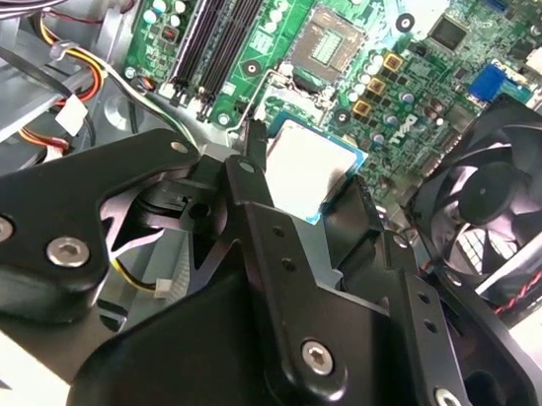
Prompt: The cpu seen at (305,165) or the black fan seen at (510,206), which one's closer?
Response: cpu

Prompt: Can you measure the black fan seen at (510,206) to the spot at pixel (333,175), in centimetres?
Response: 10.6

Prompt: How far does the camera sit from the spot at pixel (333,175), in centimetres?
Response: 14.9

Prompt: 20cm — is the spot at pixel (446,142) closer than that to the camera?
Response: No

